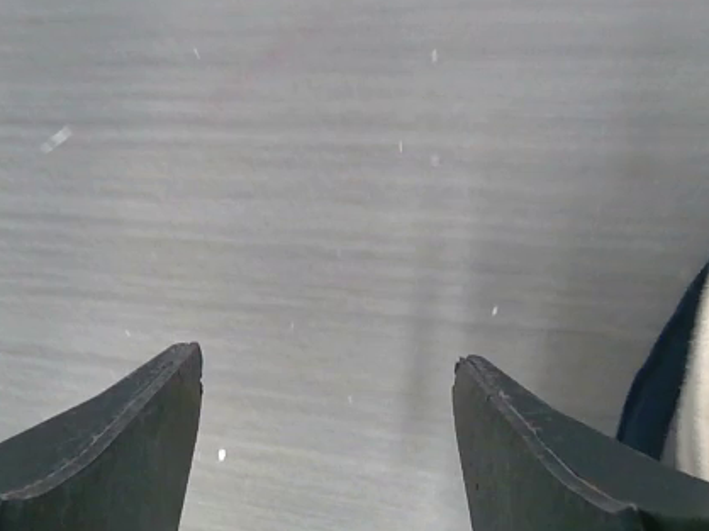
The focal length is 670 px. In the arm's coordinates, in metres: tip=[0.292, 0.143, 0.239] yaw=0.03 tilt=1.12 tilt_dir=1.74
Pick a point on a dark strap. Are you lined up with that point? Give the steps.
Dark strap: pixel (657, 387)
Going straight down, the gripper lands at: (446, 409)
Error right in the image ≈ 0.085 m
Error up in the image ≈ 0.000 m
Image right, in the arm's axes = (cos(yaw), sin(yaw)) = (cos(0.03), sin(0.03)) = (1.000, 0.030)
Image up, in the arm's axes = (-sin(yaw), cos(yaw)) = (-0.030, 1.000)
Move = error right × image right + error up × image up = 0.085 × (1.000, 0.030) + 0.000 × (-0.030, 1.000) = (0.085, 0.003) m
Goal = tip + move = (0.292, 0.143) + (0.085, 0.003) = (0.377, 0.146) m
Length of the move = √(0.085² + 0.003²) = 0.085 m
Lined up (within 0.02 m)? 0.085 ≥ 0.02, so no
